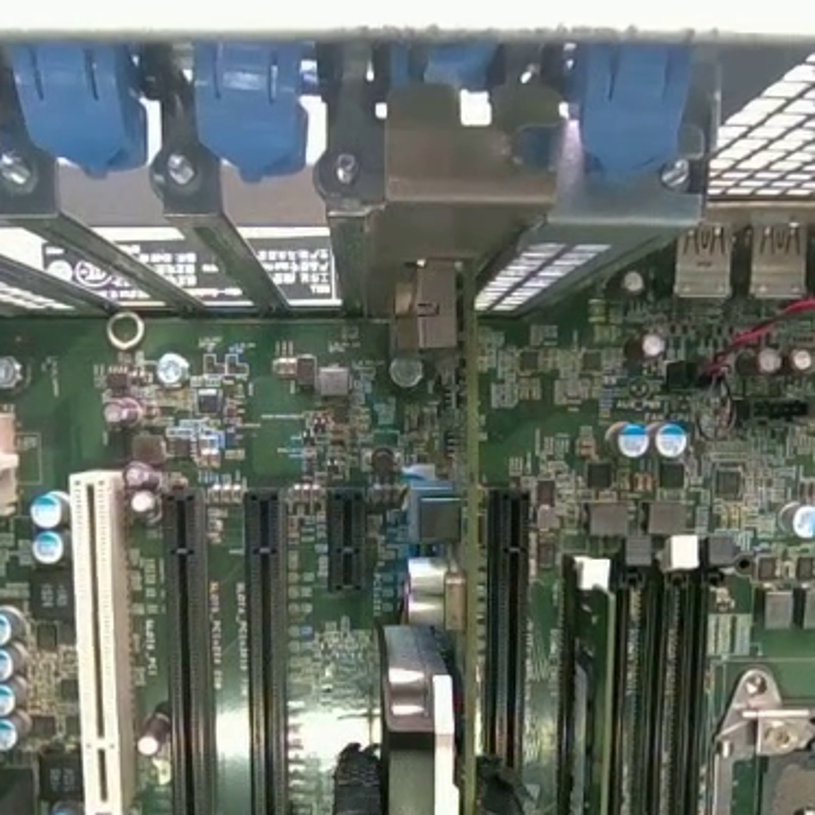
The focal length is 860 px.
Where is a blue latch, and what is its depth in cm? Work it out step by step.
Position in the image: (254, 105)
Opposite edges: (195, 111), (304, 111)
Apparent size = 304 - 195 = 109 px
Actual size ~ 1.2 cm
Distance from the camera = focal length * actual size / apparent size = 860 * 1.2 / 109 = 9.5 cm
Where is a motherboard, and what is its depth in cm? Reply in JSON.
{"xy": [776, 418], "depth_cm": 21.3}
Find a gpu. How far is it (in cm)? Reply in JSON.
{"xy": [422, 748], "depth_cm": 13.6}
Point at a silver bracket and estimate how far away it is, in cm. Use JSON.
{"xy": [416, 245], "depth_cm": 13.0}
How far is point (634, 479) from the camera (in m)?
0.221
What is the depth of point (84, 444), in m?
0.216
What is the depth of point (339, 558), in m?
0.217
